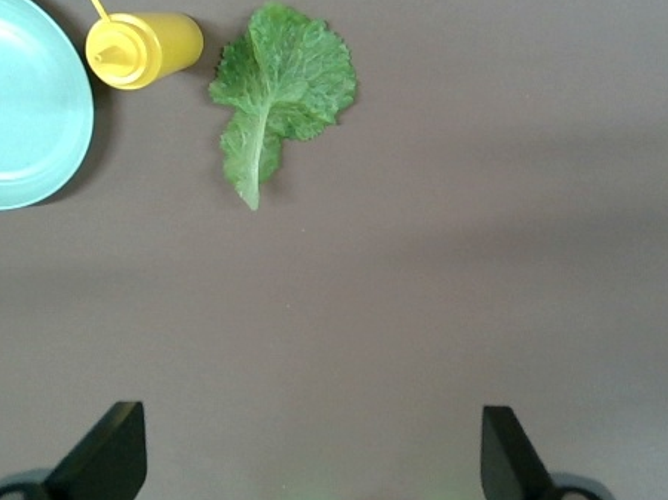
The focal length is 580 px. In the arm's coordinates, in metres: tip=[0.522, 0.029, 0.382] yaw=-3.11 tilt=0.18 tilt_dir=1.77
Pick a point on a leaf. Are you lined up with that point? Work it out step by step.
Leaf: pixel (285, 77)
Going straight down, the gripper lands at: (328, 154)
Offset right in the image ≈ -0.035 m
Offset up in the image ≈ 0.072 m
Image right, in the arm's axes = (cos(yaw), sin(yaw)) = (cos(-3.11), sin(-3.11)) = (-1.000, -0.032)
Image up, in the arm's axes = (-sin(yaw), cos(yaw)) = (0.032, -1.000)
Move = offset right × image right + offset up × image up = -0.035 × (-1.000, -0.032) + 0.072 × (0.032, -1.000) = (0.037, -0.071) m
Target = tip + move = (0.522, 0.029) + (0.037, -0.071) = (0.559, -0.042) m
Distance to move = √(0.037² + (-0.071)²) = 0.080 m
Lined up (within 0.02 m)? 0.080 ≥ 0.02, so no
